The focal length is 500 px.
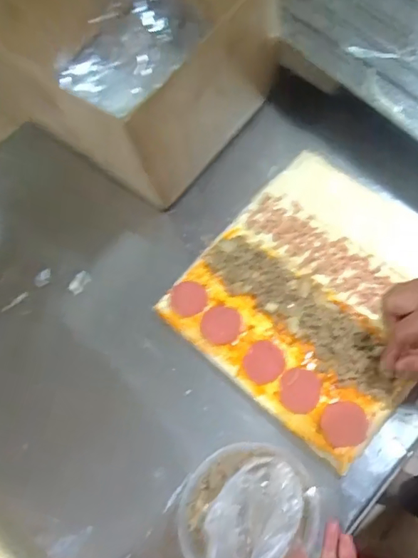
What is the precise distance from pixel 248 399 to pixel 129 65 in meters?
0.417

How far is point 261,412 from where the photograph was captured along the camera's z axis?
0.495m

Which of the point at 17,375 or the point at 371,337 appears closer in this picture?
the point at 371,337

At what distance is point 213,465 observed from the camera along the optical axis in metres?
0.443

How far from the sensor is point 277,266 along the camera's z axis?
20.95 inches

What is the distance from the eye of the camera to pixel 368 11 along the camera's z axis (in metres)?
0.566

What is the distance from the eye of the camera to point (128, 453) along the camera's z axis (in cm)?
51.7

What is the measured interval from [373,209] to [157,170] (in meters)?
0.328

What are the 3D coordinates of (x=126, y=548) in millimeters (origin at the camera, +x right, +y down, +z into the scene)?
(-76, 251, 475)

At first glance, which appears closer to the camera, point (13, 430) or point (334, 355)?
point (334, 355)

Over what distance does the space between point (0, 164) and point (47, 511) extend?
402 millimetres

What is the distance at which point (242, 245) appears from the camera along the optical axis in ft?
1.809

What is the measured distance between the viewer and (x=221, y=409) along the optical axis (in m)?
0.512

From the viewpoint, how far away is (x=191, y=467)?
498 mm

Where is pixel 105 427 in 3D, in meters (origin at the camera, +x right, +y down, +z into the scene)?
(-0.106, 0.153, 0.531)

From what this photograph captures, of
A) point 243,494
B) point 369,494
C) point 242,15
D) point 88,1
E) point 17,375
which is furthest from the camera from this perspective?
point 88,1

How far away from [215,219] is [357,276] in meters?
0.179

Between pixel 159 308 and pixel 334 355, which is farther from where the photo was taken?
pixel 159 308

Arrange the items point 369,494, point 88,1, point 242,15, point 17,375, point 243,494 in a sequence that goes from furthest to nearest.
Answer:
point 88,1 → point 17,375 → point 242,15 → point 369,494 → point 243,494

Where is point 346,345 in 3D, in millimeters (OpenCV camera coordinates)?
(134, 66, 481)

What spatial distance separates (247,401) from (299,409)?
0.180 ft

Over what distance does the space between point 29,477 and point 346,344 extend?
0.339m

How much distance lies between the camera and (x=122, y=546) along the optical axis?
47.6 cm
